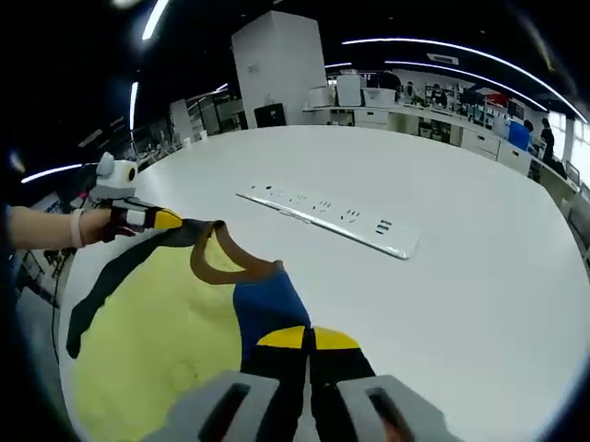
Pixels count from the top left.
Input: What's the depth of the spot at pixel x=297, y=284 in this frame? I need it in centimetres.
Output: 16.7 cm
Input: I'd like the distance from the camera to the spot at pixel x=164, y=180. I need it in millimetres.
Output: 579 mm
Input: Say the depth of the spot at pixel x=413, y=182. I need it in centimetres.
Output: 28.3 cm
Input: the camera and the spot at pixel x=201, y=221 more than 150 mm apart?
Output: Yes
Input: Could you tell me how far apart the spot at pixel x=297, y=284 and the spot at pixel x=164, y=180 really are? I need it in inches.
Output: 28.4 in
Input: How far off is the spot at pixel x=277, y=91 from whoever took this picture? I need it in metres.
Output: 2.101 m
